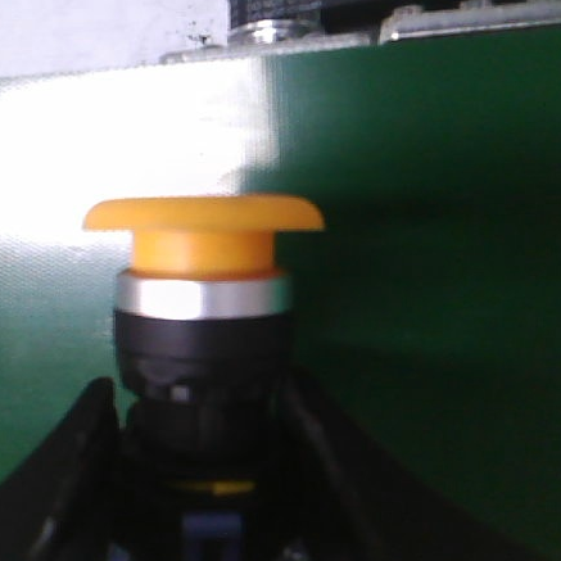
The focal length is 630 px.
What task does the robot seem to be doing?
Picking up or moving a push-button
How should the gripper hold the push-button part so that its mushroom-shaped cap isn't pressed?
Grip it by the black body
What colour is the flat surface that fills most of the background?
The surface is green.
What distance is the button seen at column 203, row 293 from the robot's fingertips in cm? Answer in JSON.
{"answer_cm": 3.7}
